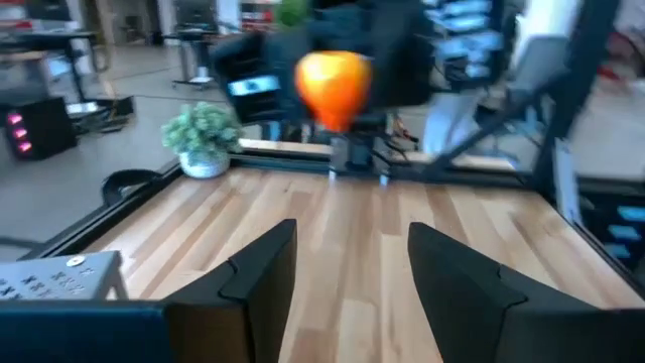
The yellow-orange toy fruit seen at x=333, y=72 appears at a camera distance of 0.132 meters.
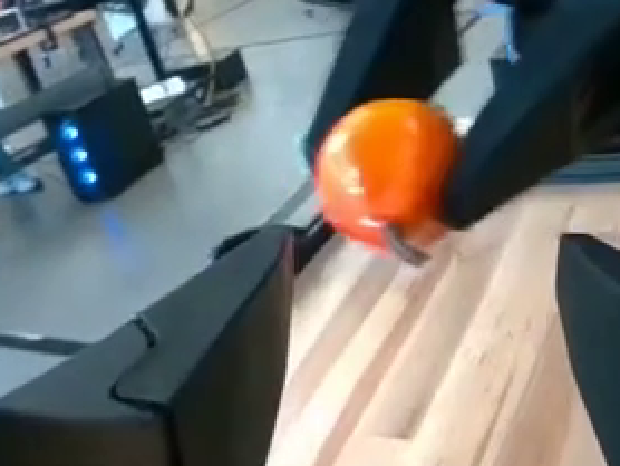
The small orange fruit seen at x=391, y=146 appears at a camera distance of 0.130 meters.
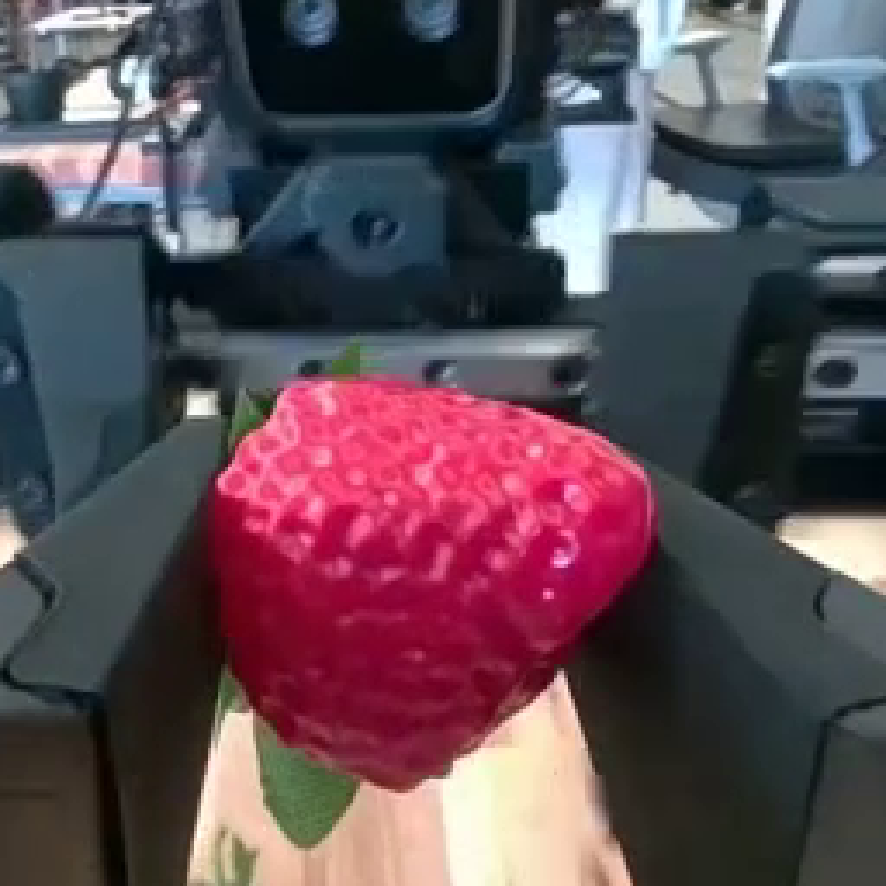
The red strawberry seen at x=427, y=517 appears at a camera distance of 0.081 meters.
